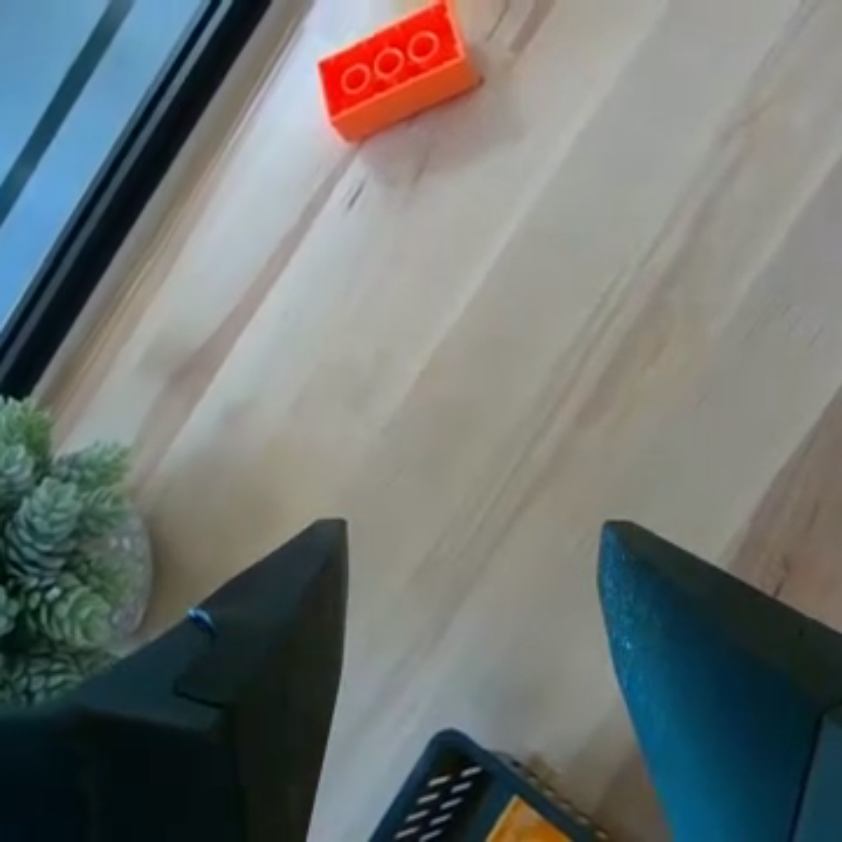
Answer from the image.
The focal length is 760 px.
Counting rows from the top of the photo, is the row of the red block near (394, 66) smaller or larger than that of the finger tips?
smaller

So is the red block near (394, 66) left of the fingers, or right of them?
left

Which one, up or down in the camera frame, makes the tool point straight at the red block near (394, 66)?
up

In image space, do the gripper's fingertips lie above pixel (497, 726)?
yes

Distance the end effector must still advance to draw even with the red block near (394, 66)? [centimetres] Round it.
27 centimeters

